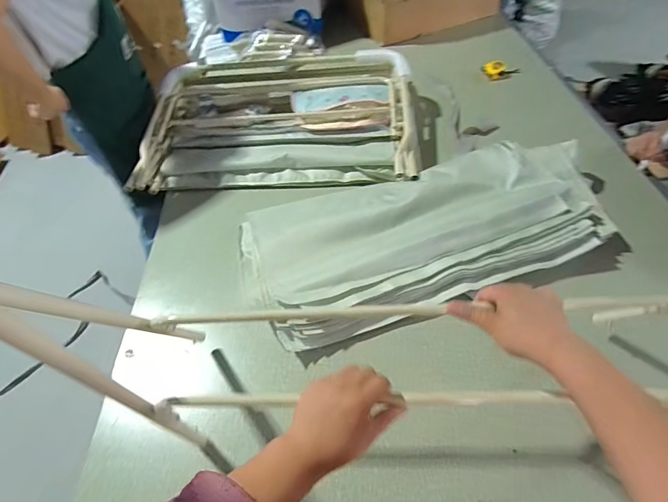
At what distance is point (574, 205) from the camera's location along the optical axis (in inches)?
31.13

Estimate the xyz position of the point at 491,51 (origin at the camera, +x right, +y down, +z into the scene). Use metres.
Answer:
(0.541, -0.687, 1.322)

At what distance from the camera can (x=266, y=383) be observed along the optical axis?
0.689 meters

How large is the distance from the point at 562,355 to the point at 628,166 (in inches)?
33.75

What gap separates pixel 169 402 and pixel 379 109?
0.875 m

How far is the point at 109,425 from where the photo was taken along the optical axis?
65.5 cm

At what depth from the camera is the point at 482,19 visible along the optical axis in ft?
5.187

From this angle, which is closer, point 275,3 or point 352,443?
point 352,443

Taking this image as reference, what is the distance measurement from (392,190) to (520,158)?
0.991ft

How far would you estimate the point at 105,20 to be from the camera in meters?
1.013

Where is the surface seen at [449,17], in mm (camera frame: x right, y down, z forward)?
(462, -937, 1535)

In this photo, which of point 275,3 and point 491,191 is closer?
point 491,191

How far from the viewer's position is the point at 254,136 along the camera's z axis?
3.600 ft

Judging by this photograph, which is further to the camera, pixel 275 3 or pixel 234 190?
pixel 275 3

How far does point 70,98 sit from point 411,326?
105.0 cm

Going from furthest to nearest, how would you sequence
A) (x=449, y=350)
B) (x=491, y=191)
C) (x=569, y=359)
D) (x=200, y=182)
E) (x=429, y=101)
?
(x=429, y=101)
(x=200, y=182)
(x=491, y=191)
(x=449, y=350)
(x=569, y=359)

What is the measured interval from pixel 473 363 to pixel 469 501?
209 millimetres

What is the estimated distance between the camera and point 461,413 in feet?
2.059

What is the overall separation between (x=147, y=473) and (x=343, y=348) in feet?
1.248

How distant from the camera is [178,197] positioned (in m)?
1.013

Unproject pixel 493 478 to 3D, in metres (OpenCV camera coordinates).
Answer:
(0.234, 0.334, 0.568)

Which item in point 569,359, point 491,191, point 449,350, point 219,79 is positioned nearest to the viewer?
point 569,359

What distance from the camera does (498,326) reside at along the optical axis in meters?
0.413
